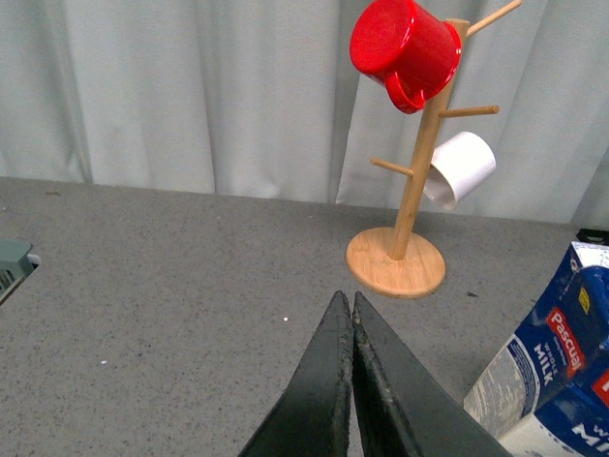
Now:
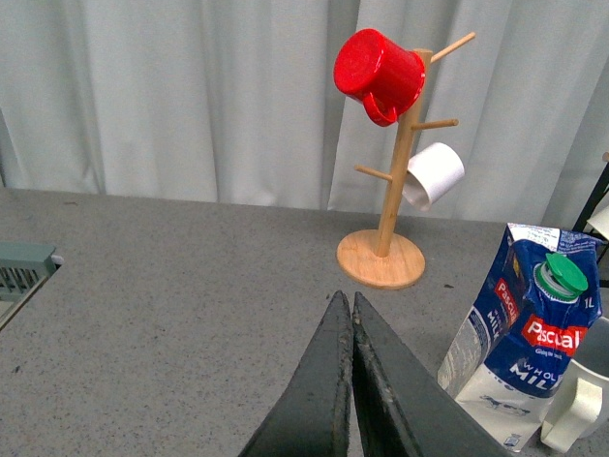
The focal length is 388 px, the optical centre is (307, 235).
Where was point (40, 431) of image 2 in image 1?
out of view
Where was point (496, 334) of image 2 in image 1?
[547, 376]
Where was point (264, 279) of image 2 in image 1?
[265, 284]
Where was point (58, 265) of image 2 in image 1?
[35, 266]
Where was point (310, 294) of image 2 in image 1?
[316, 303]
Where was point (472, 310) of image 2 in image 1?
[513, 339]
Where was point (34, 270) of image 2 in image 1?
[8, 270]
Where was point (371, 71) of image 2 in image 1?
[397, 45]
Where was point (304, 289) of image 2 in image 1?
[310, 298]
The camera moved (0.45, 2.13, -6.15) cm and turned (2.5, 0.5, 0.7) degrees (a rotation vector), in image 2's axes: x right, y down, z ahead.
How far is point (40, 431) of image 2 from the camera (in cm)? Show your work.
In image 1: out of view, so can't triangulate
Estimated depth ≈ 33.9 cm
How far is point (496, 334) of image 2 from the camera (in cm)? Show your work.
In image 1: (547, 376)
Lens distortion: small
With the camera's turn undone = (547, 376) rotated by (-2.5, -0.5, -0.7) degrees = (548, 392)
Disparity in y = 392 - 334 = 58 px
Pixels from centre = 392 - 235 = 157 px
Depth = (focal length × move down - pixels from centre × move ahead) / disparity = (388 × 2.13 - 157 × (-6.15)) / 58 = (826.44 - (-965.55)) / 58 = 1791.99 / 58 = 30.9 cm
